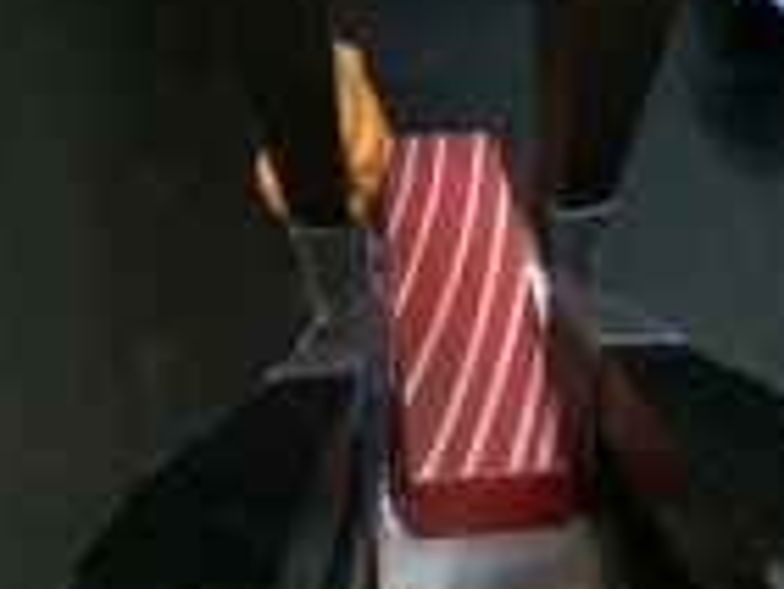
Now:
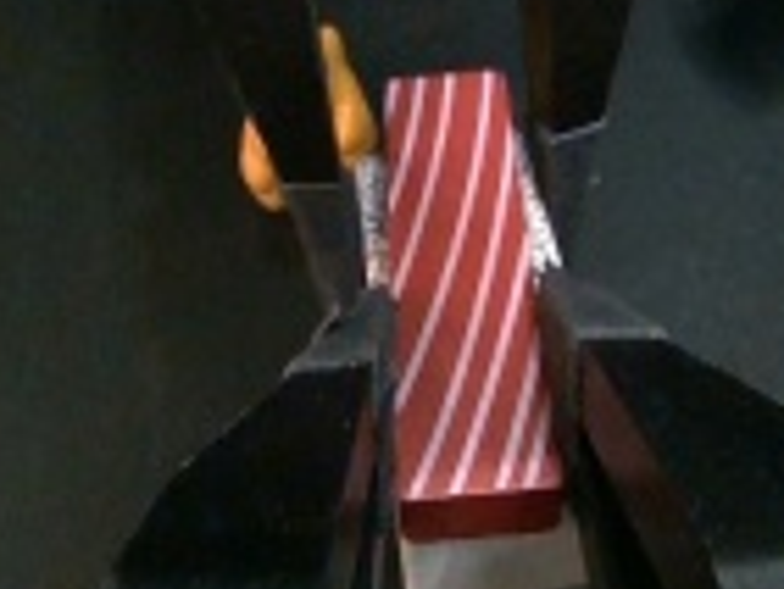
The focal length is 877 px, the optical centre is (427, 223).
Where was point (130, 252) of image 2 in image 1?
[135, 244]
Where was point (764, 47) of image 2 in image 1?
[772, 122]
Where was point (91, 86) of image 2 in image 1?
[104, 74]
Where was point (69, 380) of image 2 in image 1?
[65, 364]
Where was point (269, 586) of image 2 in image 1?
on the gripper
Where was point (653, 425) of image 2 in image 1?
on the gripper
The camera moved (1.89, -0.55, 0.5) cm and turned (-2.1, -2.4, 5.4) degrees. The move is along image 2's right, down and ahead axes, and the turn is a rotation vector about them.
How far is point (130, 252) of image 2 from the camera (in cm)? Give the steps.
In image 1: (135, 244)
Lens distortion: small
Corrected for the turn = (135, 244) rotated by (2.1, 2.4, -5.4) degrees = (177, 237)
Shift in x = 177 - 130 = 47 px
Pixels from centre = 177 - 427 = -250 px
Depth = (focal length * move right - pixels from centre * move ahead) / shift = (877 * 1.89 - (-250) * 0.5) / 47 = (1657.53 - (-125)) / 47 = 1782.53 / 47 = 37.9 cm
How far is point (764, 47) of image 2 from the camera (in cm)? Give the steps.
In image 1: (772, 122)
Lens distortion: small, but non-square pixels can throw off triangulation
Estimated depth ~ 34.7 cm
